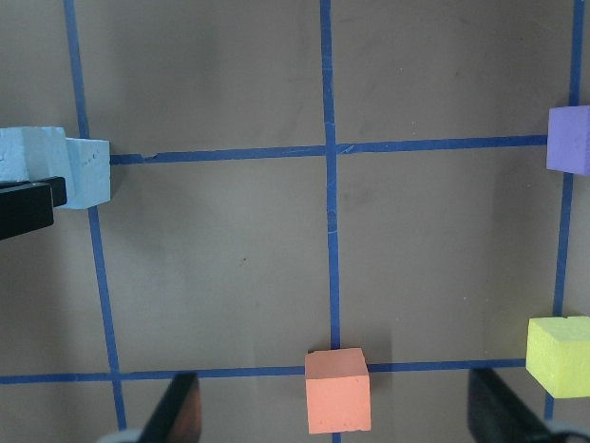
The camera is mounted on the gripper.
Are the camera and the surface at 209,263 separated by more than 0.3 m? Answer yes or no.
Yes
